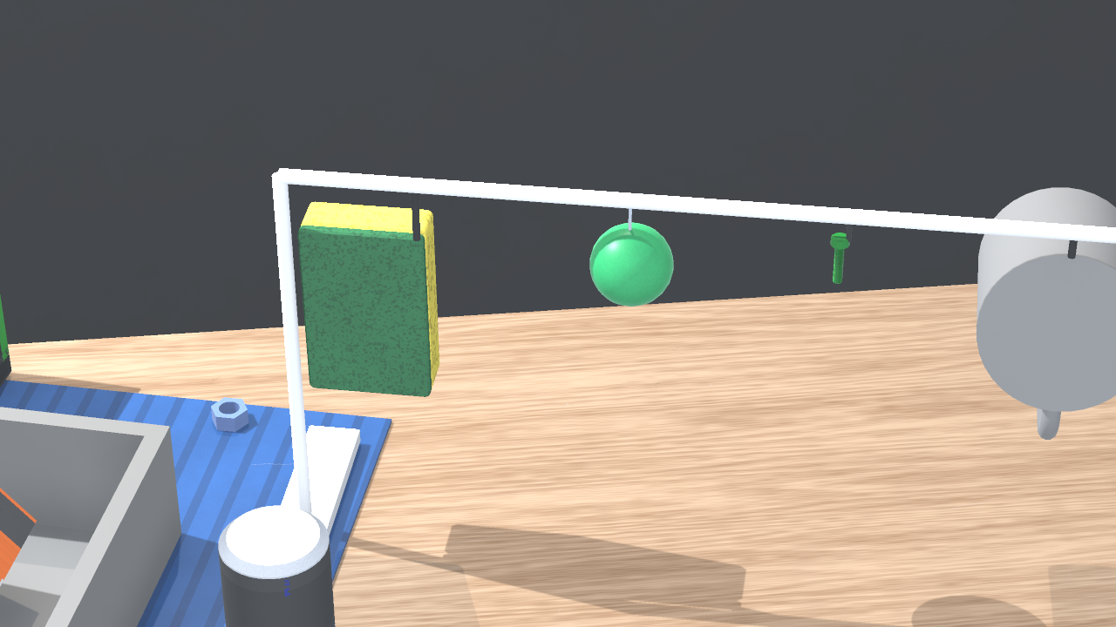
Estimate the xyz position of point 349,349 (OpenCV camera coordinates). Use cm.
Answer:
(-11.1, 1.9, 139.4)

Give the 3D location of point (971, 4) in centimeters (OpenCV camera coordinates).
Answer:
(29.1, -21.8, 184.8)

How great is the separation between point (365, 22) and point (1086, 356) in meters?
0.67

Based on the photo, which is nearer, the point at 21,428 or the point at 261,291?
the point at 21,428

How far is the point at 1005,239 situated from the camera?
4.445 ft

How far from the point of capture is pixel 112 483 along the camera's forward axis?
144.1 cm

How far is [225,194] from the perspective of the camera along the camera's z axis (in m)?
1.87

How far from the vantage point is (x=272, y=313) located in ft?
6.35

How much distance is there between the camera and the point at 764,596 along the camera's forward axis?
1425 mm

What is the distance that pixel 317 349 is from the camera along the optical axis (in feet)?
4.58

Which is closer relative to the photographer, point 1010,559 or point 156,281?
point 1010,559

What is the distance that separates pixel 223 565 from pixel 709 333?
46.9 cm

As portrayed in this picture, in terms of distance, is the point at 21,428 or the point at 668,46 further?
the point at 668,46

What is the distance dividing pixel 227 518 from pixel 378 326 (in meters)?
0.17

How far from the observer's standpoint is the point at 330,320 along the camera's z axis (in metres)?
1.39

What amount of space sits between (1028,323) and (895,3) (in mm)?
569

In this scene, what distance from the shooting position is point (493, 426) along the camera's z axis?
5.089 feet
